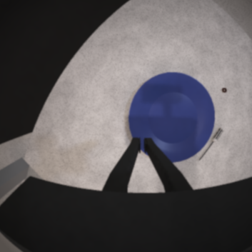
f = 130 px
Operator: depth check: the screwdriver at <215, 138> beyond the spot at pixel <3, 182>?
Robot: no
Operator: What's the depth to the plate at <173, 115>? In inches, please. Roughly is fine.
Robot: 14
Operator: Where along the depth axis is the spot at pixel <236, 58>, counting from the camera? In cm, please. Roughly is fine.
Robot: 29
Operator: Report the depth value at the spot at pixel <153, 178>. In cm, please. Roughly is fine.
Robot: 40
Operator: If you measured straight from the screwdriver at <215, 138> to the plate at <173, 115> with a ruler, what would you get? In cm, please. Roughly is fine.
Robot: 17
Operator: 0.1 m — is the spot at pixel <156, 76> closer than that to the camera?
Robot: no
